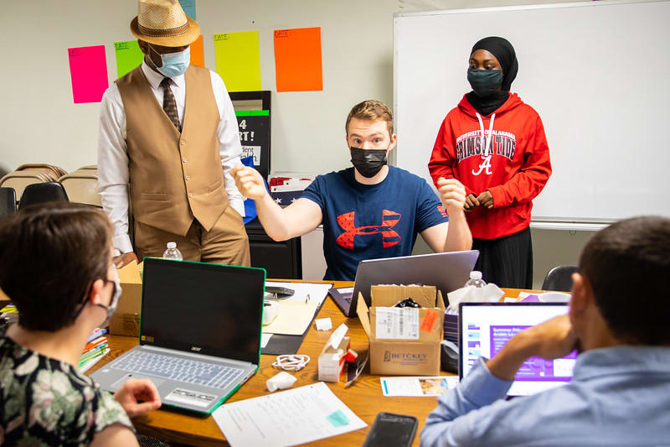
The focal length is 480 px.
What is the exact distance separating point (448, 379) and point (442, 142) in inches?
59.5

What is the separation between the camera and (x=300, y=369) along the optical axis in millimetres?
1212

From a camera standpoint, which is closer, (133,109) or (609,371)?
(609,371)

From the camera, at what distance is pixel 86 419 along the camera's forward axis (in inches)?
30.4

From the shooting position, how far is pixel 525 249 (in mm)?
2391

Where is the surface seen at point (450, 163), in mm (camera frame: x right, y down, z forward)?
(576, -302, 2420)

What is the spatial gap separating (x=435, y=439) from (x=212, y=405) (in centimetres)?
51

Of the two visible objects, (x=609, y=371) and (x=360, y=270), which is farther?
(x=360, y=270)

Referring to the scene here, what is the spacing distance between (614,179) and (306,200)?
69.3 inches

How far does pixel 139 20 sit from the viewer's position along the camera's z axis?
6.42 feet

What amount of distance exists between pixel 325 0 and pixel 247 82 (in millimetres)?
716

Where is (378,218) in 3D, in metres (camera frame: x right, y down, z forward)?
(0.17, -0.02, 1.90)

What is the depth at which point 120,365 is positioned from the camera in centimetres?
123

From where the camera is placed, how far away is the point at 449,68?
270cm

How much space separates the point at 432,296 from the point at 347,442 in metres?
0.50

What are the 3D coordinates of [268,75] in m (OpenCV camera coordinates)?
(-0.43, -0.96, 3.15)

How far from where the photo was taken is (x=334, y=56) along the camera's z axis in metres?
3.03

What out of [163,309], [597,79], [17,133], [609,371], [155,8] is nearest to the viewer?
[609,371]

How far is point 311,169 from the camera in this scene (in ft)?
10.5

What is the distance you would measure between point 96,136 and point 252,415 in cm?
317

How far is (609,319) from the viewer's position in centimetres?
62

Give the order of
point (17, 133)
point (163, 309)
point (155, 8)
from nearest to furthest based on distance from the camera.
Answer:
1. point (163, 309)
2. point (155, 8)
3. point (17, 133)

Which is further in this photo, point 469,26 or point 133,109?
point 469,26
